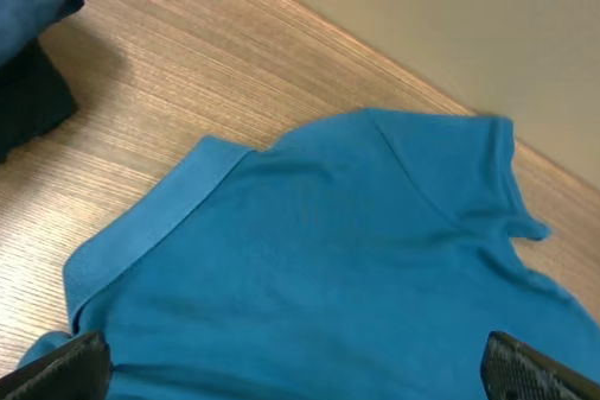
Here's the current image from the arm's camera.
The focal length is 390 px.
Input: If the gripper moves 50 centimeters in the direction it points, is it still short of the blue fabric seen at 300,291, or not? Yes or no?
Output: No
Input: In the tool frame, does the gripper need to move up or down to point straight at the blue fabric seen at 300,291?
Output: Down
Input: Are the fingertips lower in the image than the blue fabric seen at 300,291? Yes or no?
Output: Yes
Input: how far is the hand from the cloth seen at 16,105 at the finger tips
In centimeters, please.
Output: About 26.5 centimeters
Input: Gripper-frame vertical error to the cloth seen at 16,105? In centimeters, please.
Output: 2.6 centimeters up
